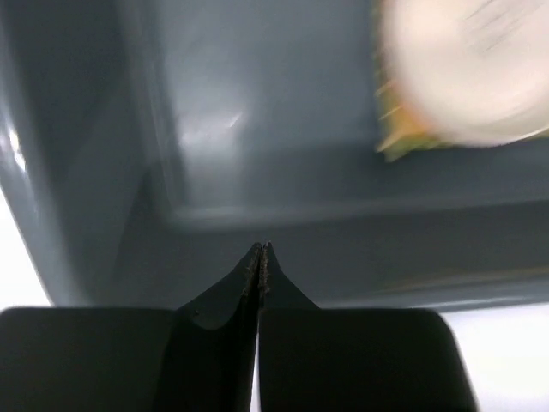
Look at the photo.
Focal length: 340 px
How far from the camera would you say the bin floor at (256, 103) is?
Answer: 0.322 metres.
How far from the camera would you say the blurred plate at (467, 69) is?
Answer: 0.308 metres.
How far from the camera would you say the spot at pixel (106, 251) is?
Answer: 0.254 metres.
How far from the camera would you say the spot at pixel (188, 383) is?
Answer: 0.041 metres.
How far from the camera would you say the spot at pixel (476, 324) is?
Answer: 0.401 metres.
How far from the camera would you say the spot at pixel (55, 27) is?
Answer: 0.222 metres.
